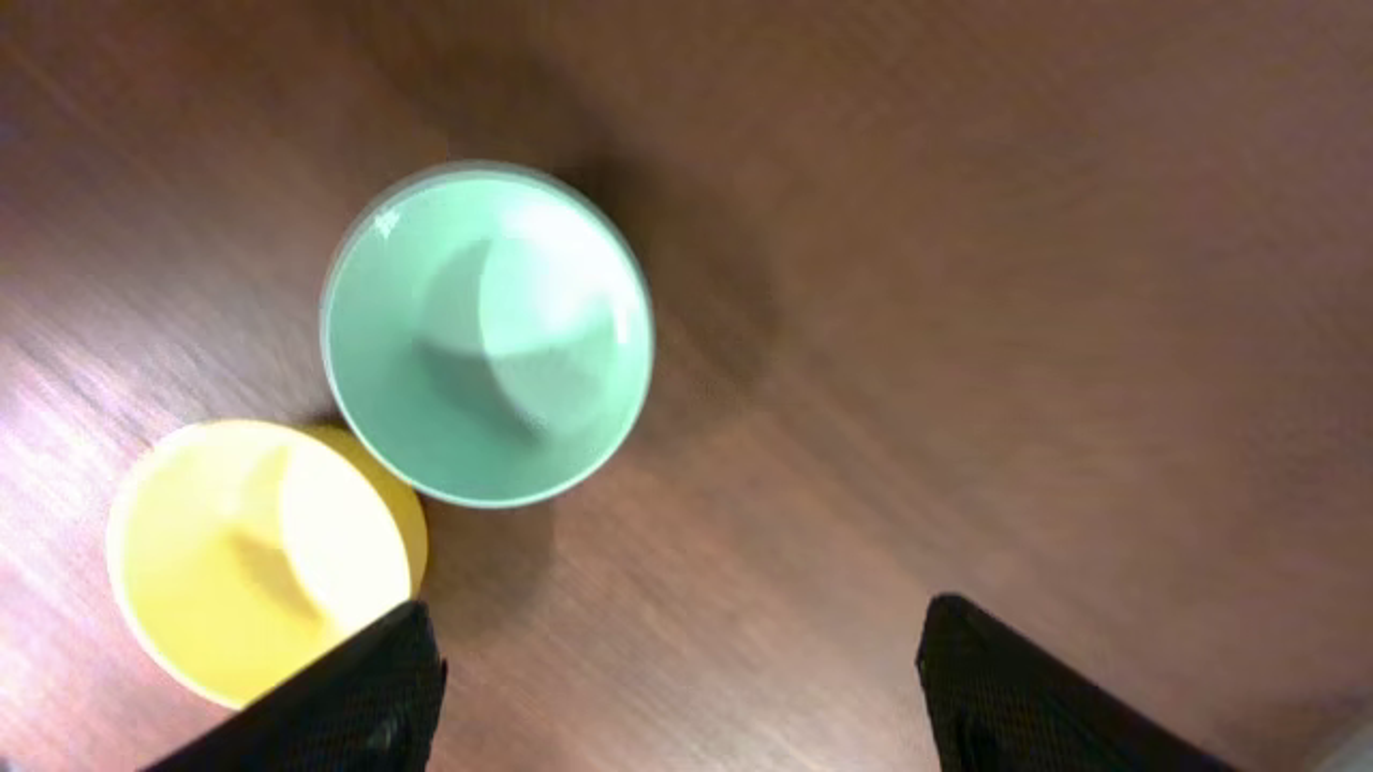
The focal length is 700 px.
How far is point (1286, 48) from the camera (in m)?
0.268
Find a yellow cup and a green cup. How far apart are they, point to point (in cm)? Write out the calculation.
Yellow cup: at (264, 543), depth ≈ 31.6 cm
Green cup: at (488, 322), depth ≈ 29.6 cm
Gap across the image ≈ 14.7 cm
Depth gap = 31.6 - 29.6 = 2.0 cm
Total distance = √(gap across the image² + depth gap²) = √(14.7² + 2.0²) = 14.8 cm
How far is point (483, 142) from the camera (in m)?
0.288
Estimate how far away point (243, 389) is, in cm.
30.9
